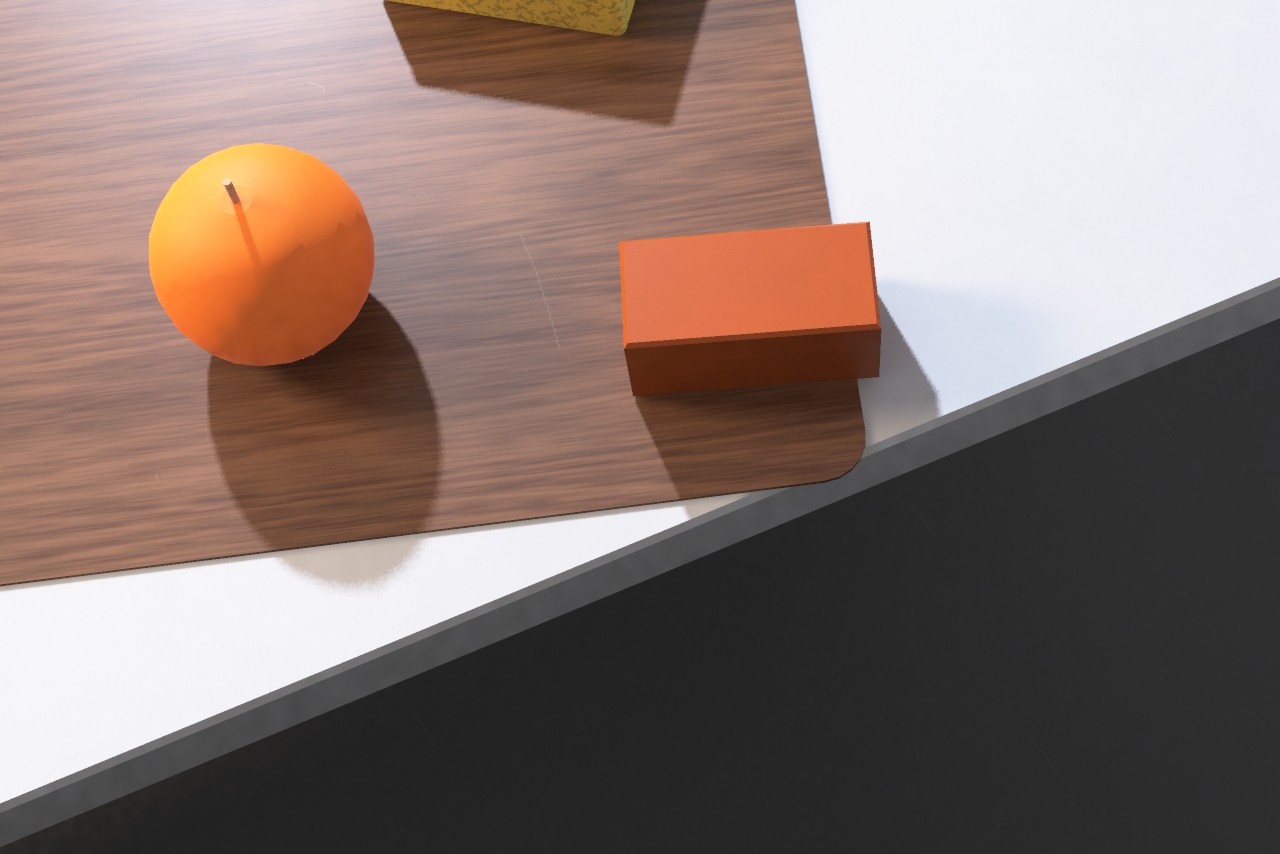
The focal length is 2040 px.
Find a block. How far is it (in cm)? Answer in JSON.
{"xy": [750, 309], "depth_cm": 60.5}
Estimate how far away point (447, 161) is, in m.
0.678
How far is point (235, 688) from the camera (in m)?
0.603
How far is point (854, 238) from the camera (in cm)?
61.3
